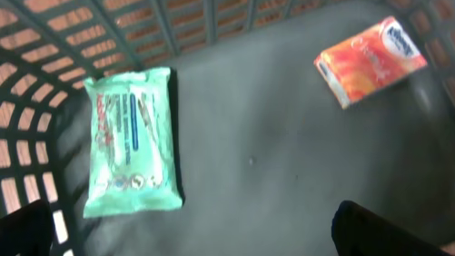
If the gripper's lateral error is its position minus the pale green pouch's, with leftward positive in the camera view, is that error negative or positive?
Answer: negative
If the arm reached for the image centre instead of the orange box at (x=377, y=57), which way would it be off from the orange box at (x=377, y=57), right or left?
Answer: left
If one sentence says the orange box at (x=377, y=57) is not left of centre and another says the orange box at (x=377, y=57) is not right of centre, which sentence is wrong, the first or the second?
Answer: the second
